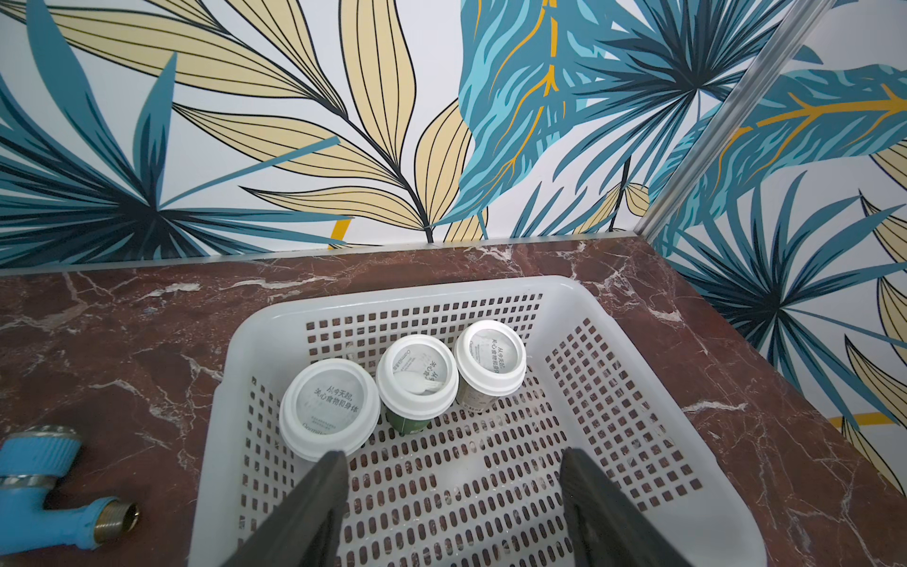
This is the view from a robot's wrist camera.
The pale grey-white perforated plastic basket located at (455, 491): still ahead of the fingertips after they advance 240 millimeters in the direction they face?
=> No.
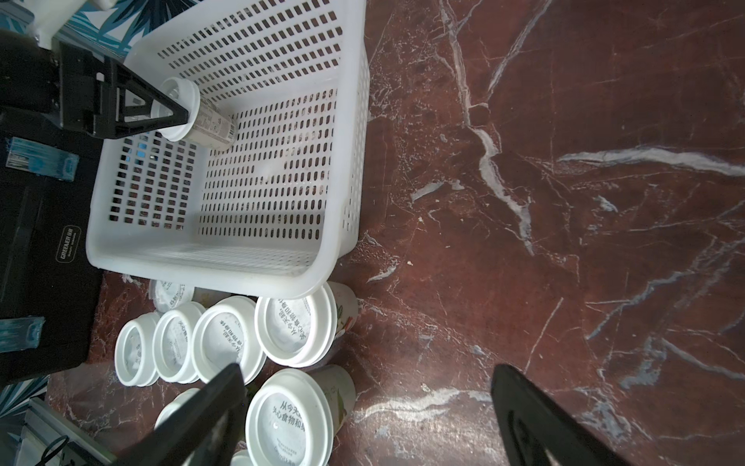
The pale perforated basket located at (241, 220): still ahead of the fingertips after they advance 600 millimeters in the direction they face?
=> No.
